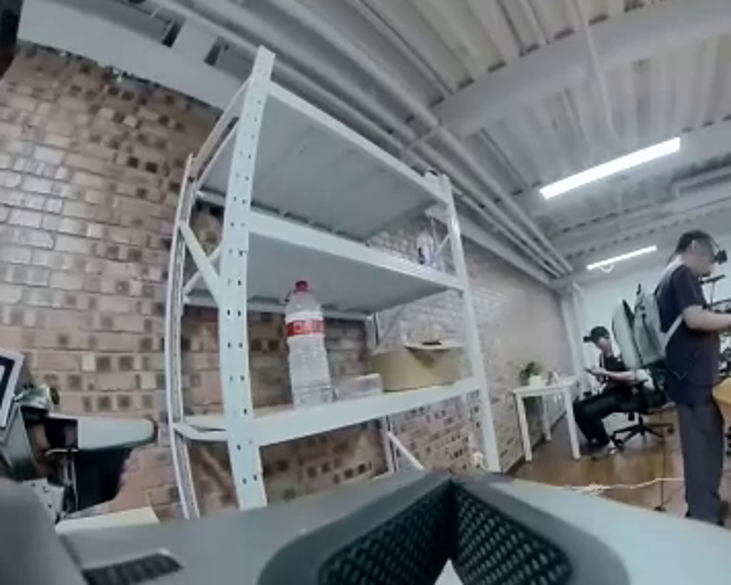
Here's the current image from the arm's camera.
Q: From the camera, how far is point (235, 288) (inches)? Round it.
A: About 24 in.
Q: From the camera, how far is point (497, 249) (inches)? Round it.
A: About 131 in.
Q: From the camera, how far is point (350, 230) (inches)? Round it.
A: About 66 in.
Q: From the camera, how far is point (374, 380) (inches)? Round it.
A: About 37 in.
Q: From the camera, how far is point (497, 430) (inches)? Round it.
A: About 93 in.
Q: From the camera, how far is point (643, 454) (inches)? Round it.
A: About 67 in.
